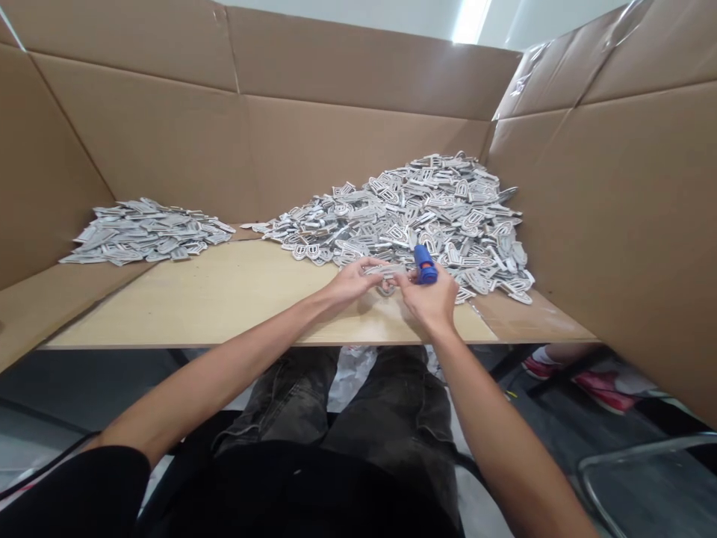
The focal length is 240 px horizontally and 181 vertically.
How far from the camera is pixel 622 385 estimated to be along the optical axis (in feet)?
3.428

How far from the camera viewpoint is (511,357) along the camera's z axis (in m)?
0.784

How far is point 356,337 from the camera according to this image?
0.368 meters

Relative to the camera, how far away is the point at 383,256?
1.941ft

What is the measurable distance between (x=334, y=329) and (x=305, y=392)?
167mm

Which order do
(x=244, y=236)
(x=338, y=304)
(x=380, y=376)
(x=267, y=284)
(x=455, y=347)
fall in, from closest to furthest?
1. (x=455, y=347)
2. (x=338, y=304)
3. (x=267, y=284)
4. (x=380, y=376)
5. (x=244, y=236)

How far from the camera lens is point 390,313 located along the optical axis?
0.430 meters

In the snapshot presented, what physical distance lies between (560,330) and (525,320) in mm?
55

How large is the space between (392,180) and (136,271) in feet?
2.261

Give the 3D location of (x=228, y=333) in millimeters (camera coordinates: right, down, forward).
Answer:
(-201, 133, 362)

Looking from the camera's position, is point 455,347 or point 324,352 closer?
point 455,347

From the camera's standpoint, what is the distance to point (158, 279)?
460mm

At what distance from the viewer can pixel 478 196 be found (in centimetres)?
63.1

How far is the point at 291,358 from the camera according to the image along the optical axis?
1.457ft

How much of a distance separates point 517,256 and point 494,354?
100.2 centimetres

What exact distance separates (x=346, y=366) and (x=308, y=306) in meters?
0.803

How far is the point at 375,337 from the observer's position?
37.3 cm

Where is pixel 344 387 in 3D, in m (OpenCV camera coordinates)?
(-0.053, 0.571, 0.854)

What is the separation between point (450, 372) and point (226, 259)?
0.544 meters

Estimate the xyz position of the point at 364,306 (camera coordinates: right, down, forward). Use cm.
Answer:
(1.1, 9.3, 44.4)

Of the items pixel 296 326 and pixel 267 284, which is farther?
pixel 267 284

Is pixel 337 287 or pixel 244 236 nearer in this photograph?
pixel 337 287

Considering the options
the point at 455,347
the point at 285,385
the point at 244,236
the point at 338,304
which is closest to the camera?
the point at 455,347
